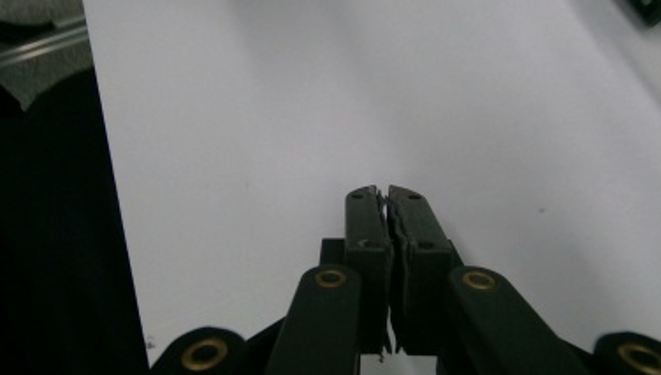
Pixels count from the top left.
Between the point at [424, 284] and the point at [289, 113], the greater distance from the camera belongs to the point at [289, 113].
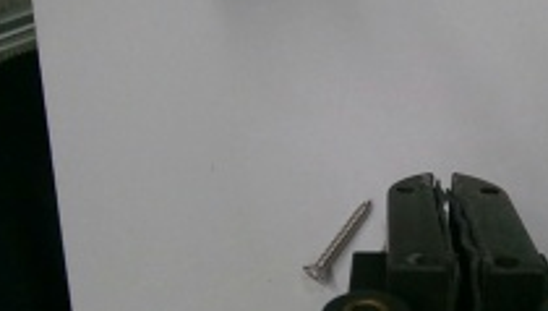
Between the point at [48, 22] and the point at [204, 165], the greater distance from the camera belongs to the point at [48, 22].
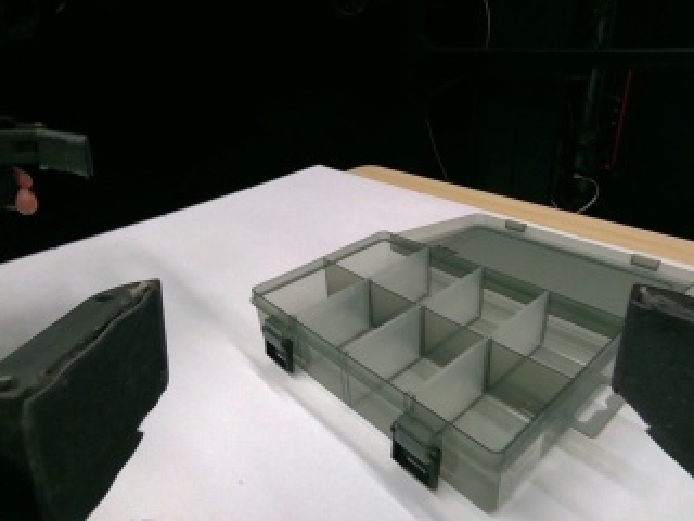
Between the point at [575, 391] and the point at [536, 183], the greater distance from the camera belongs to the point at [536, 183].
